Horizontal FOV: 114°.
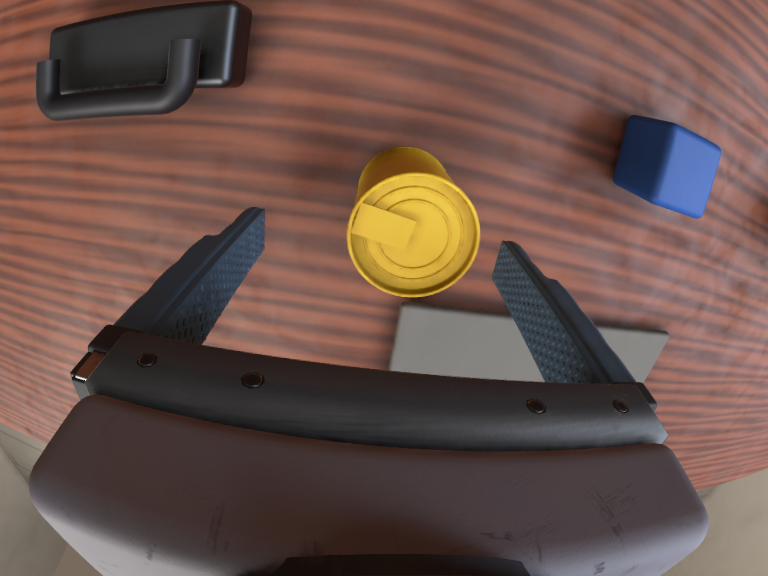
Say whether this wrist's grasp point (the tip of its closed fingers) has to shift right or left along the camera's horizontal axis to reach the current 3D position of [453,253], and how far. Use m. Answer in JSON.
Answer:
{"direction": "right", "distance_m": 0.031}

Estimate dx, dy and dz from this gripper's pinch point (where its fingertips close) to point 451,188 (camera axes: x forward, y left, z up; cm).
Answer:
(-5.6, -2.8, 1.6)

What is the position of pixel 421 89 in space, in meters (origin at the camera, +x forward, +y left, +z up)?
(0.199, -0.021, 0.112)

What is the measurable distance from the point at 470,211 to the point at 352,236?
50 mm

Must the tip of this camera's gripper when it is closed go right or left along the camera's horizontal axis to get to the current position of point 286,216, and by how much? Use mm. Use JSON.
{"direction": "left", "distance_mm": 61}

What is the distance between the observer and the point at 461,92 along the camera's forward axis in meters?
0.20

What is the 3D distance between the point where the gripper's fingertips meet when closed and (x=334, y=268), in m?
0.06

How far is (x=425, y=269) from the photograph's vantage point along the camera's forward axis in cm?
16.9

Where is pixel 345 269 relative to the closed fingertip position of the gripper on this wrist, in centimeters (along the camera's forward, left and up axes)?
(4.6, 2.5, -1.2)

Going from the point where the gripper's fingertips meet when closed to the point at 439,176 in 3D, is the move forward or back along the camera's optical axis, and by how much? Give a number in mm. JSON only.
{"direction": "back", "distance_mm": 61}

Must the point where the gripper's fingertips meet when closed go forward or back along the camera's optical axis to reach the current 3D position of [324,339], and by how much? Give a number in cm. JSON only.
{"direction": "forward", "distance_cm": 7.3}

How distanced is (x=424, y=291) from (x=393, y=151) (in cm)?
8.6

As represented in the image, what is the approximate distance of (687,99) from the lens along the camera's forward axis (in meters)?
0.19

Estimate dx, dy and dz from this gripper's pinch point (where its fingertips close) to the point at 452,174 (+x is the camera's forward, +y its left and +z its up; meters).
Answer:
(0.016, -0.042, 0.044)

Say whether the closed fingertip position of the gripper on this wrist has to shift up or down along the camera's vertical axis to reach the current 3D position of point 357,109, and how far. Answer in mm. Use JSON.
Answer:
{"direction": "up", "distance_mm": 78}

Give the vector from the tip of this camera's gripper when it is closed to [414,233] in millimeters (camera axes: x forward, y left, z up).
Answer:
(-46, -13, -1)

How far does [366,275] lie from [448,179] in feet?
0.18

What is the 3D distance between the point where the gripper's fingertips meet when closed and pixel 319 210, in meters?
0.05

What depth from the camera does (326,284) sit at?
25.8 centimetres

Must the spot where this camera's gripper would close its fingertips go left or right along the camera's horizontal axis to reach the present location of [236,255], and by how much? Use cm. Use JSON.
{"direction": "left", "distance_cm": 6.2}
